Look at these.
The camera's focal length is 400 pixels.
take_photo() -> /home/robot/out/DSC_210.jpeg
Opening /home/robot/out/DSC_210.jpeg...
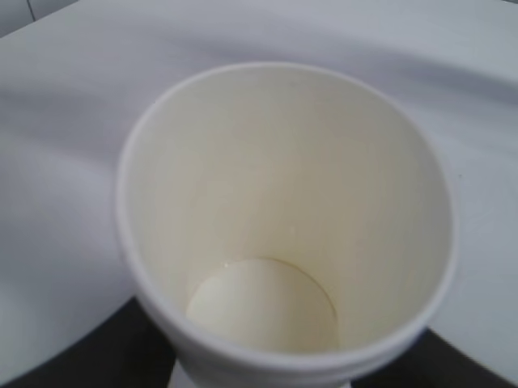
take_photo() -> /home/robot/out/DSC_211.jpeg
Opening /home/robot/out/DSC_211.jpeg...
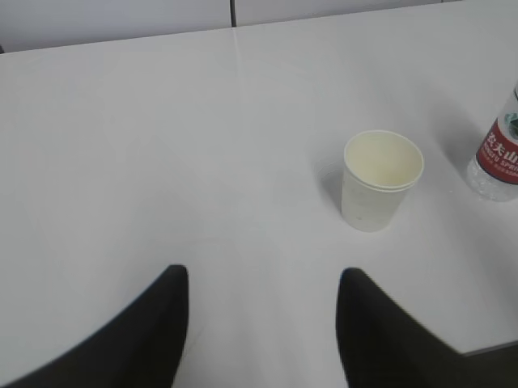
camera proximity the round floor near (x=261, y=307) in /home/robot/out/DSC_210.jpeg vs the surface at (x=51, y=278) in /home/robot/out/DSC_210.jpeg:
the round floor near (x=261, y=307) in /home/robot/out/DSC_210.jpeg
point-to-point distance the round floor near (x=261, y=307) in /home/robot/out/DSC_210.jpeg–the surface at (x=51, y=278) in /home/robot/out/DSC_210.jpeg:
11.7 cm
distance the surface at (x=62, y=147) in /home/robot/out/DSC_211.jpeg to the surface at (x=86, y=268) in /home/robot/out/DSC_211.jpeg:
16.6 cm
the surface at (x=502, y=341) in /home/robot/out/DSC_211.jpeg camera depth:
32.0 cm
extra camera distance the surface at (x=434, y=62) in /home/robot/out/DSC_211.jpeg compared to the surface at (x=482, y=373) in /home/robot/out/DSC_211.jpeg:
50.1 cm
